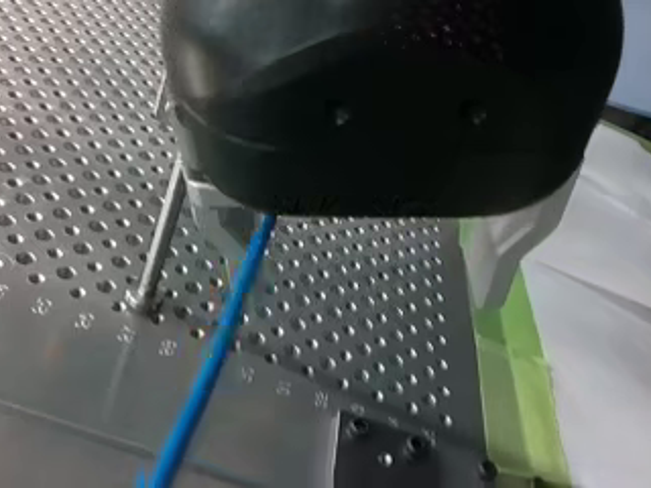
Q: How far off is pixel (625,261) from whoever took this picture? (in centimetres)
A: 57.7
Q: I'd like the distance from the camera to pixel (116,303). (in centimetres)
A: 30.3
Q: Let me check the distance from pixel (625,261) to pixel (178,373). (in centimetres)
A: 45.5
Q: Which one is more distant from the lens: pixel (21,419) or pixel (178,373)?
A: pixel (178,373)
